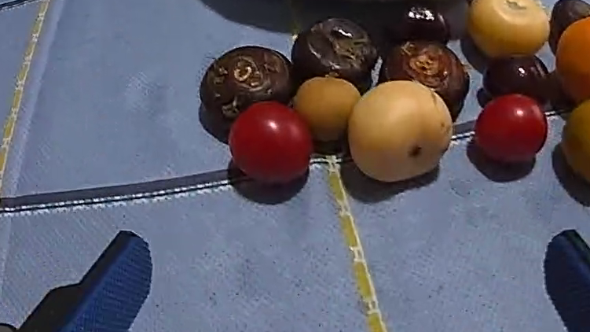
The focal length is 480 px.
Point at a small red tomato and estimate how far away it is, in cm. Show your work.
Position in the image: (268, 139)
Endpoints: (229, 143), (311, 143)
Size in the image = 311 − 229 = 82 px
Real size ≈ 3.1 cm
Distance from the camera = focal length × real size / size in the image = 480 × 3.1 / 82 = 18.1 cm
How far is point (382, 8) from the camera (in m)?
0.271
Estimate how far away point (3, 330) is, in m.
0.063
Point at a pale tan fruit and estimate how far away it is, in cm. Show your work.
Position in the image: (399, 125)
Endpoints: (348, 131), (451, 131)
Size in the image = 451 − 348 = 103 px
Real size ≈ 3.9 cm
Distance from the camera = focal length × real size / size in the image = 480 × 3.9 / 103 = 18.2 cm
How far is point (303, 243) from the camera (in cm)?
17.5
